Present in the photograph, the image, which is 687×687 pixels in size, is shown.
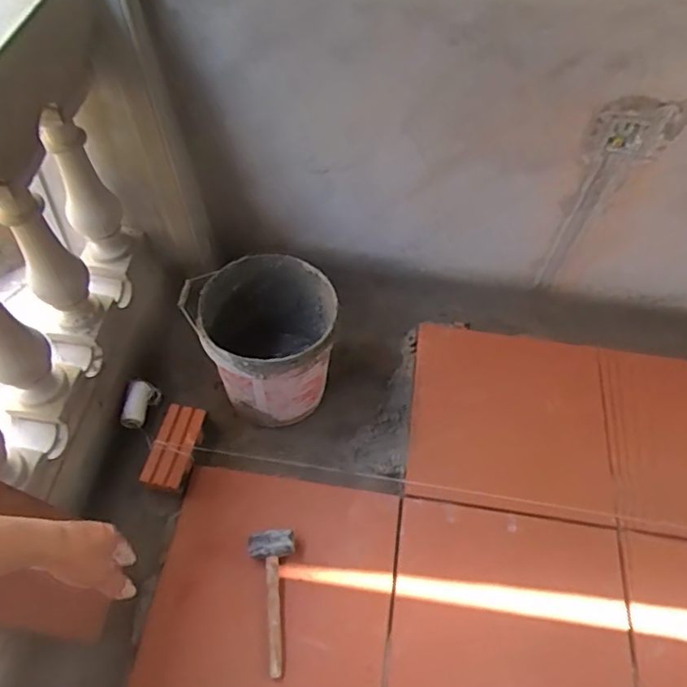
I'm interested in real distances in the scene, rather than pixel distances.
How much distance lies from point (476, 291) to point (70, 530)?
1.276m

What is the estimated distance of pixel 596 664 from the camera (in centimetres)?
122.1

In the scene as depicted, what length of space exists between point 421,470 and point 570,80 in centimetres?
92.5

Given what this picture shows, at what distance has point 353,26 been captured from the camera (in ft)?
3.830

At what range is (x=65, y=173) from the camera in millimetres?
1327

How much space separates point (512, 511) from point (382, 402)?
0.421 meters

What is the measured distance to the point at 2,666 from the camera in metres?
1.148

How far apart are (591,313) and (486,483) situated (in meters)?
0.627

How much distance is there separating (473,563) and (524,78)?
1.055 m

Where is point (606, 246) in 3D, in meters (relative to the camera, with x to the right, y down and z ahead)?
(0.681, -0.252, 1.497)

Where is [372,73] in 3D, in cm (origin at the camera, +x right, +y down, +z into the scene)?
(6.2, -58.4, 124.7)

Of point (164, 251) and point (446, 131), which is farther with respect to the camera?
point (164, 251)

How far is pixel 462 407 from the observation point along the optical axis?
1536 millimetres

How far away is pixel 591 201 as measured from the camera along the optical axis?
139.8 cm

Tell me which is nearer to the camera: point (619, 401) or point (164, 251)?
point (619, 401)

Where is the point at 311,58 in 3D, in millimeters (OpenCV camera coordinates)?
(-69, -614, 1241)

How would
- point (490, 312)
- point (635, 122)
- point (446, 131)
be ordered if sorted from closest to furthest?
point (635, 122)
point (446, 131)
point (490, 312)

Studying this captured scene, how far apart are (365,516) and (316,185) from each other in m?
0.858

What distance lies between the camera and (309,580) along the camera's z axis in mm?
1304

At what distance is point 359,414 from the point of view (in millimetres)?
1544

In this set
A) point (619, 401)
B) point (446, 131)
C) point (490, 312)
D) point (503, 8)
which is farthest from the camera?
point (490, 312)

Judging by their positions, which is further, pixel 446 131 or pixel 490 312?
pixel 490 312

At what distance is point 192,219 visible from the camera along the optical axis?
1.683 m
